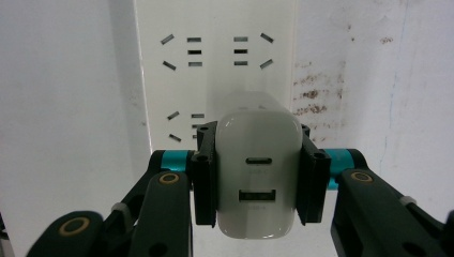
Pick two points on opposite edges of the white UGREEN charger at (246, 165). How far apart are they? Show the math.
Physical size ≈ 2.9 cm
Edge pixels: (217, 165), (298, 165)
Size in the image = 298 - 217 = 81 px
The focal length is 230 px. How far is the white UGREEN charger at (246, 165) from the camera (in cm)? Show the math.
Distance = focal length · physical size / size in the image = 230 · 2.9 / 81 = 8.2 cm
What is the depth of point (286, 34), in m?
0.125
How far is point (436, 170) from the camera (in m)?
0.181
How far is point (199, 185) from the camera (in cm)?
7.9
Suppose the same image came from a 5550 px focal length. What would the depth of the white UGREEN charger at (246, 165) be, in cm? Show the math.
Distance = focal length · physical size / size in the image = 5550 · 2.9 / 81 = 198.7 cm
